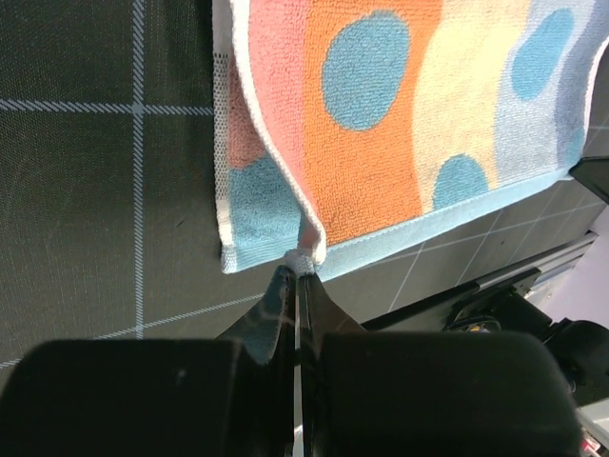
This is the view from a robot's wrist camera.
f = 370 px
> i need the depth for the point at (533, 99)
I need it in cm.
23.1cm
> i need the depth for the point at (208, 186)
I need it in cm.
15.7cm
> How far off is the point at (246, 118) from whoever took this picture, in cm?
14.6cm
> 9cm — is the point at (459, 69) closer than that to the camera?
no
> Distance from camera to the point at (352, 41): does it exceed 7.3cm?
yes
